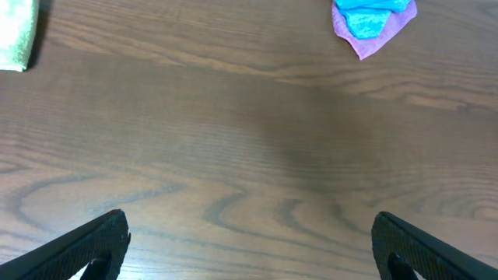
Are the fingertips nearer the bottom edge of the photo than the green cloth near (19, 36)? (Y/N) Y
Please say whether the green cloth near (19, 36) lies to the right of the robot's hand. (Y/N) N
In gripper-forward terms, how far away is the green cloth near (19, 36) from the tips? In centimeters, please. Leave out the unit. 28.9
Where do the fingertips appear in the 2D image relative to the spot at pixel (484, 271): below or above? above
